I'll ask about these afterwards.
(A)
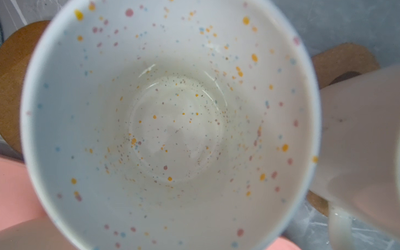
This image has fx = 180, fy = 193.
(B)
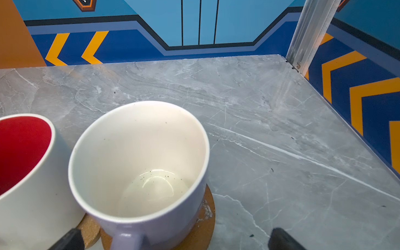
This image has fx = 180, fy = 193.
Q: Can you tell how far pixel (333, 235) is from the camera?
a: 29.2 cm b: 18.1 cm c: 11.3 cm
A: b
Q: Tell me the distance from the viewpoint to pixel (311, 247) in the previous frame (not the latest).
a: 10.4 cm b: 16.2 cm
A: b
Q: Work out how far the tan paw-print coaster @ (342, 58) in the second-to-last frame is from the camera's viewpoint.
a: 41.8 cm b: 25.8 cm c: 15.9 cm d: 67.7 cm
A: c
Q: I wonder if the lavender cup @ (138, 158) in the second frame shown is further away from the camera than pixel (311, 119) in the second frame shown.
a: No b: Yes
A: a
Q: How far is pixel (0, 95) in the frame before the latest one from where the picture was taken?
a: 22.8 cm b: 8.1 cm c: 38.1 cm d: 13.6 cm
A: d
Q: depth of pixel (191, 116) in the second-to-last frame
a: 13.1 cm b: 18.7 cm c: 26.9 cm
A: a
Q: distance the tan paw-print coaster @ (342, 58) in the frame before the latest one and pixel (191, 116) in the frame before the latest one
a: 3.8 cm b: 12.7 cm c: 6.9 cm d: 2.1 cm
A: b
